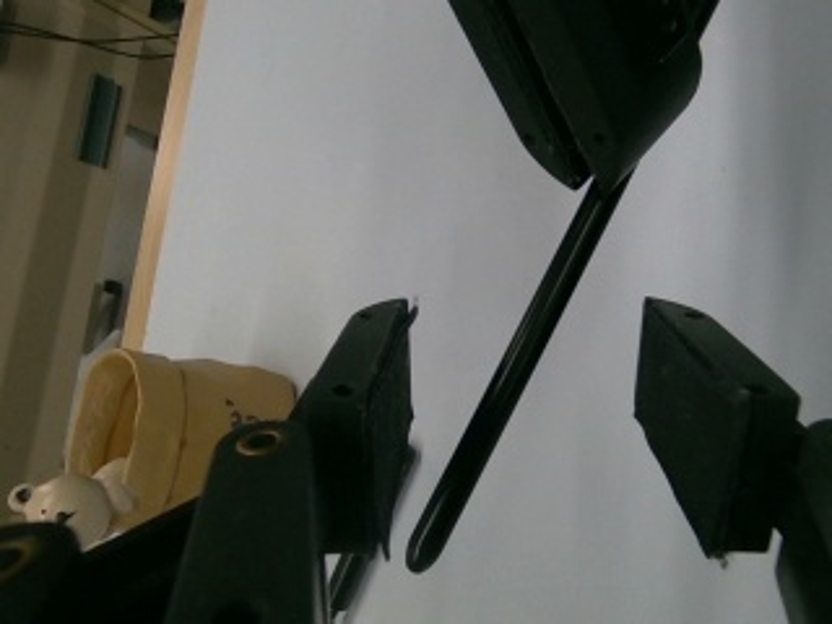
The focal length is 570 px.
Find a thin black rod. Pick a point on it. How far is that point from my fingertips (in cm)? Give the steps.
Where the fingertips would meet: pixel (517, 348), depth ≈ 11.4 cm
Thin black rod: pixel (466, 466), depth ≈ 9.5 cm
Forward = object depth - fingertip depth = 9.5 - 11.4 = -1.9 cm
Right of the fingertips ≈ -1.0 cm
Down from the fingertips ≈ 1.9 cm
Distance = sqrt(forward^2 + right^2 + down^2) = sqrt((-1.9)^2 + (-1.0)^2 + 1.9^2) = 2.9 cm
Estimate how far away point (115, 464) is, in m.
0.220
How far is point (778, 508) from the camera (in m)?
0.071
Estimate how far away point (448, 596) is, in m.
0.208
